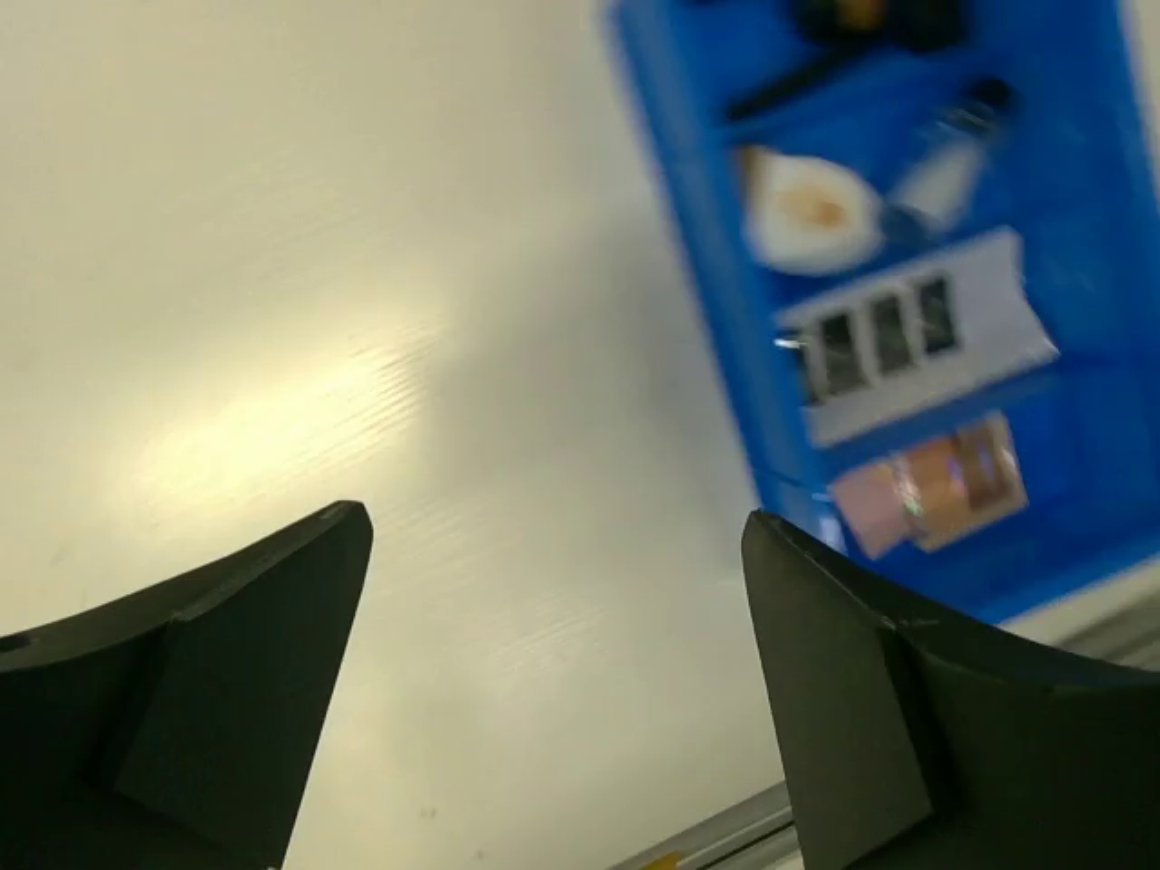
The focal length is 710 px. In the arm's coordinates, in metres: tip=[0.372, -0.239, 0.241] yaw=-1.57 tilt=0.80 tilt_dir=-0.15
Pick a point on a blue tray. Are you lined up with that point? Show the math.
Blue tray: pixel (1070, 180)
Spot straight below the gripper: (502, 434)
Offset right in the image ~ 0.269 m
Offset up in the image ~ 0.128 m
Image right, in the arm's axes = (cos(yaw), sin(yaw)) = (cos(-1.57), sin(-1.57)) = (0.001, -1.000)
Image up, in the arm's axes = (-sin(yaw), cos(yaw)) = (1.000, 0.001)
Move = offset right * image right + offset up * image up = 0.269 * (0.001, -1.000) + 0.128 * (1.000, 0.001) = (0.128, -0.269) m
Target = tip + move = (0.372, -0.239) + (0.128, -0.269) = (0.500, -0.508) m
Length of the move = sqrt(0.128**2 + (-0.269)**2) = 0.298 m
Lined up (within 0.02 m)? 0.298 >= 0.02, so no
